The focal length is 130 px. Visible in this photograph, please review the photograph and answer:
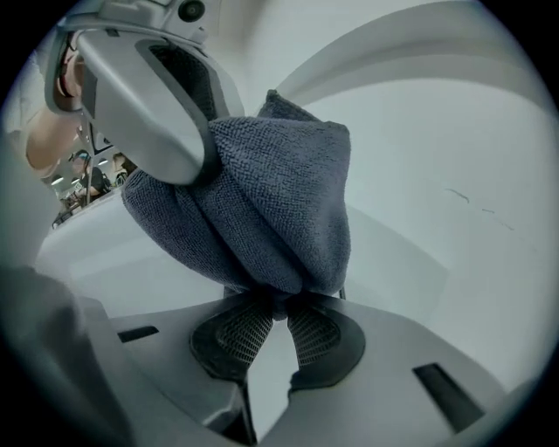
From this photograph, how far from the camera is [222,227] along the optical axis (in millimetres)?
70

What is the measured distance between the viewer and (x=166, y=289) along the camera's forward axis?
31.0cm

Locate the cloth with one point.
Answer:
(261,218)

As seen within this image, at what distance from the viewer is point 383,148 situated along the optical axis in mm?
381

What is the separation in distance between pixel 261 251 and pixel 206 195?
44 mm

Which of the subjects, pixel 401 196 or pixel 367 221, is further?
pixel 367 221

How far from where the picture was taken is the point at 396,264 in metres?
0.31

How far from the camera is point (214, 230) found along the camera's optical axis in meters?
0.07

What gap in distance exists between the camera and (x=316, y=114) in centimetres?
64.1

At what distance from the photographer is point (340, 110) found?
485 mm

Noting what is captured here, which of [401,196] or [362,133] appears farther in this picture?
[362,133]

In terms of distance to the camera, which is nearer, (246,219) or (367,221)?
(246,219)

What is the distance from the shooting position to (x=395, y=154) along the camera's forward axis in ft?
1.13

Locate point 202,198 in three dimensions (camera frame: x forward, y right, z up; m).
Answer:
(0.062, -0.041, 0.013)

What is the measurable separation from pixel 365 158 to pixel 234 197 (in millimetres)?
621

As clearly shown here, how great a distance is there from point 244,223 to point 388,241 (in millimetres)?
522

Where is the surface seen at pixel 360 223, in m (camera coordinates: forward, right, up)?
(0.494, 0.331, 0.002)

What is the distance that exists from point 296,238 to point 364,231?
1.621 feet
